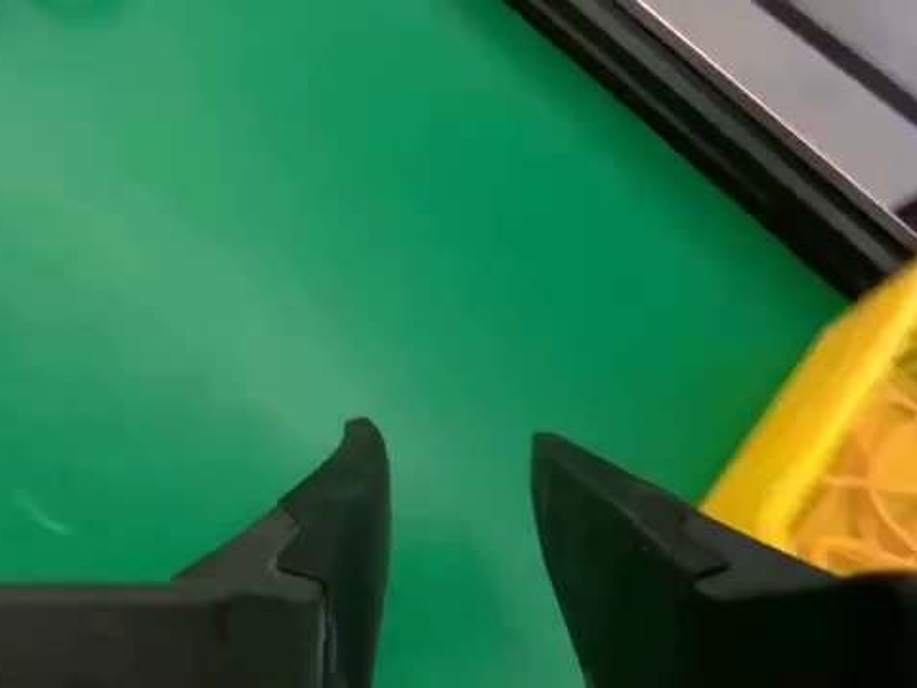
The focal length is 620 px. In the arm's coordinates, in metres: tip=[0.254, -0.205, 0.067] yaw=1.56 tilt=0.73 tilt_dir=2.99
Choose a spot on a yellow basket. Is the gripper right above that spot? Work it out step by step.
Yellow basket: at (864, 484)
Where the gripper would land: (416, 499)
Gap right in the image: about 0.137 m
Gap up in the image: about 0.006 m
Image right, in the arm's axes = (cos(yaw), sin(yaw)) = (cos(1.56), sin(1.56)) = (0.011, 1.000)
Image up, in the arm's axes = (-sin(yaw), cos(yaw)) = (-1.000, 0.011)
Move = gap right * image right + gap up * image up = 0.137 * (0.011, 1.000) + 0.006 * (-1.000, 0.011) = (-0.004, 0.137) m
New position = tip + move = (0.254, -0.205) + (-0.004, 0.137) = (0.250, -0.068) m
Distance to move = sqrt((-0.004)^2 + 0.137^2) = 0.137 m
Lined up (within 0.02 m)? 0.137 >= 0.02, so no
